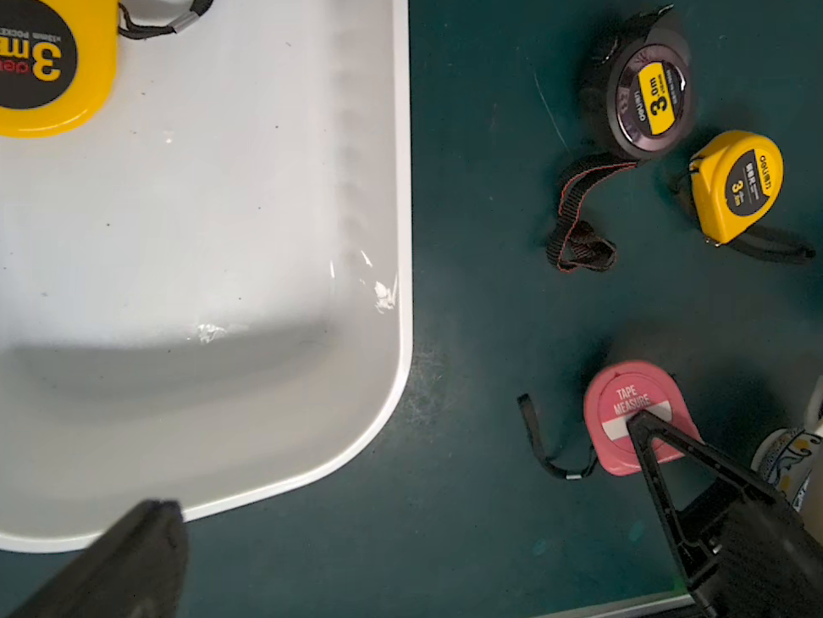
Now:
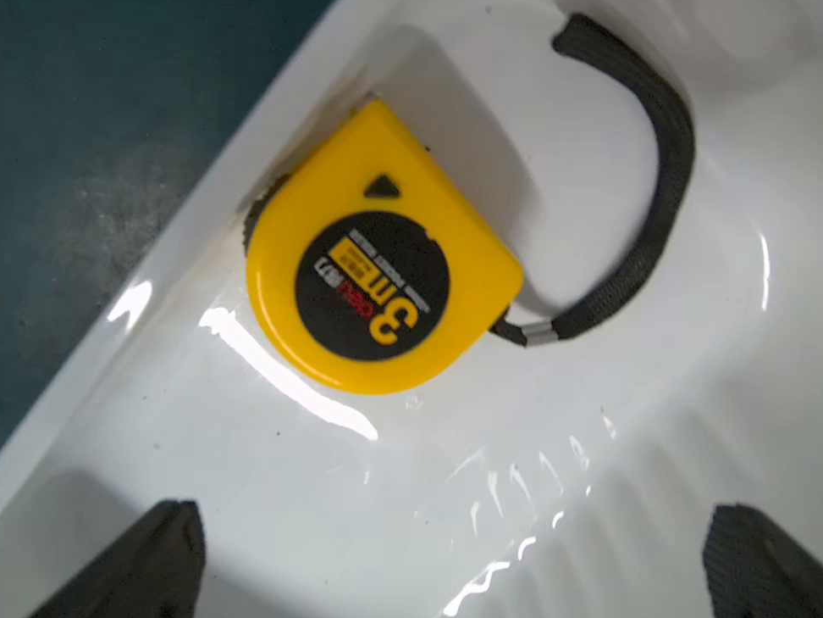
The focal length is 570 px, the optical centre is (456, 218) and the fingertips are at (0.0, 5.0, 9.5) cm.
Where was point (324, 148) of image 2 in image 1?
out of view
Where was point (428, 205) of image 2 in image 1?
out of view
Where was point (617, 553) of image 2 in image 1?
[380, 119]
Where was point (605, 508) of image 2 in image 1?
[347, 99]
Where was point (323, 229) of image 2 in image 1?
out of view
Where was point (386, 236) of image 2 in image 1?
out of view
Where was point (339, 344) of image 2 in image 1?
[28, 100]
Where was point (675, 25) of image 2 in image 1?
out of view
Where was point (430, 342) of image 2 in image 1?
[82, 58]
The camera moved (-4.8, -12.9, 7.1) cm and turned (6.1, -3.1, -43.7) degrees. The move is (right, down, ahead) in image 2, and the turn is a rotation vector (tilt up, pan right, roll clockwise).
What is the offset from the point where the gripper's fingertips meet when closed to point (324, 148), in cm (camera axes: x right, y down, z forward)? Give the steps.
In image 1: out of view, so can't triangulate
Estimated depth ≈ 12.1 cm
Right of the camera = (x - centre x) * depth / focal length = (324 - 456) * 12.1 / 570 = -2.8 cm
Down from the camera = (y - centre y) * depth / focal length = (148 - 218) * 12.1 / 570 = -1.5 cm
Offset = (right, down, depth) - fingertips = (-2.8, -1.5, 12.1) - (0.0, 5.0, 9.5) = (-2.8, -6.5, 2.6) cm
Would the fingertips close on that exact spot? no
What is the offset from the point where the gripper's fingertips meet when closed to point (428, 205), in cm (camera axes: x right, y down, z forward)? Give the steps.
In image 1: out of view, so can't triangulate
Estimated depth ≈ 12.7 cm
Right of the camera = (x - centre x) * depth / focal length = (428 - 456) * 12.7 / 570 = -0.6 cm
Down from the camera = (y - centre y) * depth / focal length = (205 - 218) * 12.7 / 570 = -0.3 cm
Offset = (right, down, depth) - fingertips = (-0.6, -0.3, 12.7) - (0.0, 5.0, 9.5) = (-0.6, -5.3, 3.2) cm
Would the fingertips close on that exact spot? no
